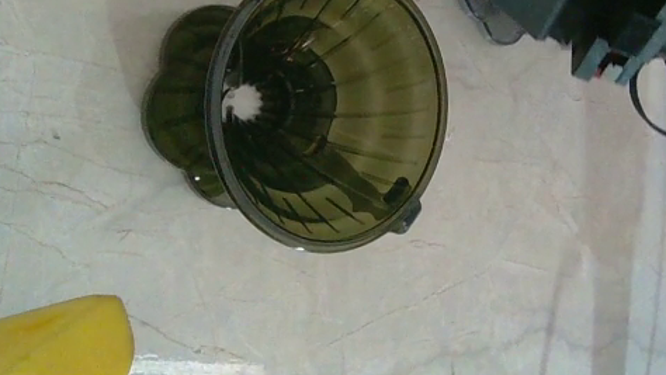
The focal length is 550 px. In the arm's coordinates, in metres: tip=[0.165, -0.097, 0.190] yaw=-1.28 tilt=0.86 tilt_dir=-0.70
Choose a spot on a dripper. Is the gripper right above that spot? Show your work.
Dripper: pixel (328, 106)
Spot straight below the gripper: (98, 196)
Offset right in the picture: about 0.088 m
Offset up in the picture: about 0.035 m
Picture right, in the arm's axes = (cos(yaw), sin(yaw)) = (cos(-1.28), sin(-1.28)) = (0.287, -0.958)
Picture up, in the arm's axes = (-sin(yaw), cos(yaw)) = (0.958, 0.287)
Move = offset right * picture right + offset up * picture up = 0.088 * (0.287, -0.958) + 0.035 * (0.958, 0.287) = (0.059, -0.074) m
Target = tip + move = (0.165, -0.097) + (0.059, -0.074) = (0.224, -0.171) m
Distance to move = sqrt(0.059^2 + (-0.074)^2) = 0.095 m
Lined up (within 0.02 m)? 0.095 >= 0.02, so no
